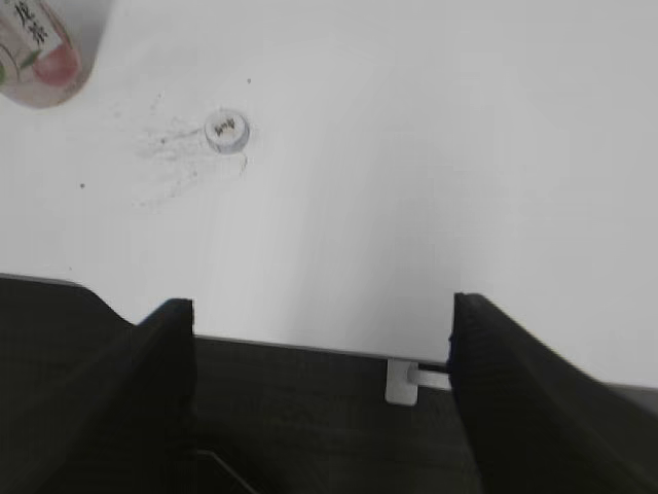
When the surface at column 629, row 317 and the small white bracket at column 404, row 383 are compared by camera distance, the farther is the small white bracket at column 404, row 383.
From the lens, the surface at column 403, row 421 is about 105.3 cm away.
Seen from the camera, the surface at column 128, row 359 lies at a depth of 8.9 cm.
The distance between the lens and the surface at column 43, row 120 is 36.4 cm.
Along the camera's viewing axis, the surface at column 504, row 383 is 9.1 cm out.
